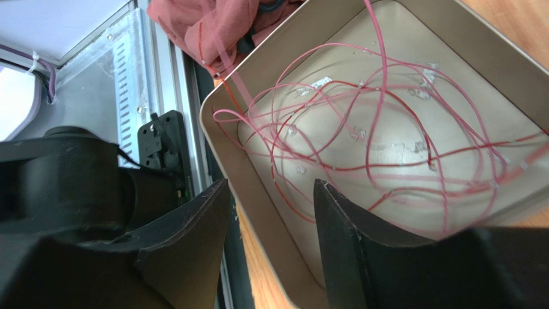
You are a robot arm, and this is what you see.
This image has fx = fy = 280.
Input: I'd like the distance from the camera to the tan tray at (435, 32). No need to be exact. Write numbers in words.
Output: twenty-one centimetres
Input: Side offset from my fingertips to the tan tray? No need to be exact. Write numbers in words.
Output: right by twelve centimetres
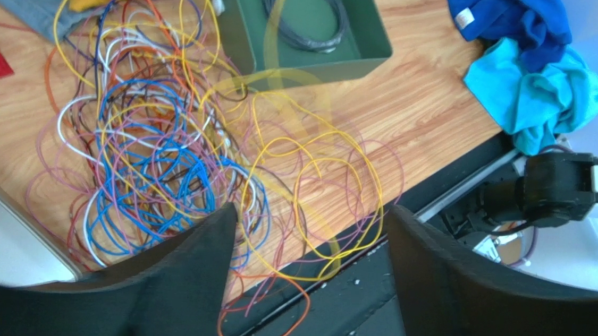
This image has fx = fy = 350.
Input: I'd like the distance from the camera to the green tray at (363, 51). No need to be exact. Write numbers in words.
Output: forty-eight centimetres
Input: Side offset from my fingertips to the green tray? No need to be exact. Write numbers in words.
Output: right by seven centimetres
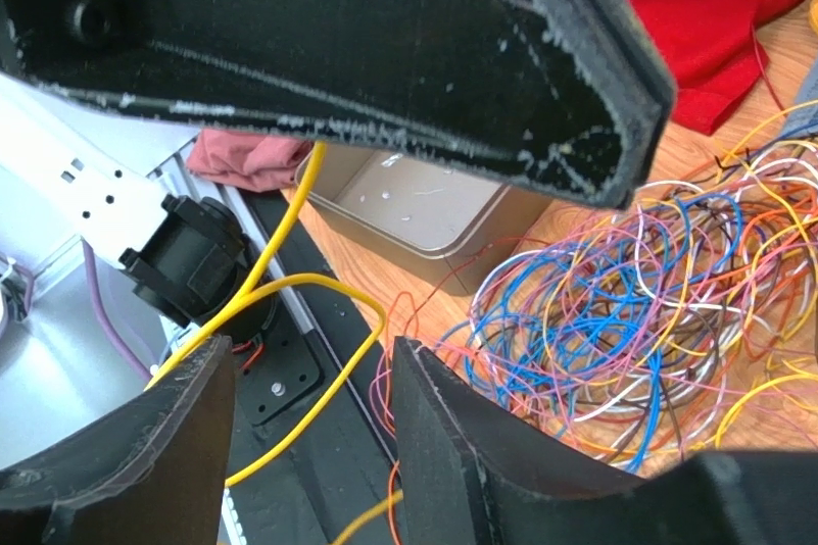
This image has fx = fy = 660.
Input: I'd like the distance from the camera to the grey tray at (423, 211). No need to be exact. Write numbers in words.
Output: fifty-five centimetres
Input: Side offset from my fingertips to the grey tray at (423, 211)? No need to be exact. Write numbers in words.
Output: right by nine centimetres
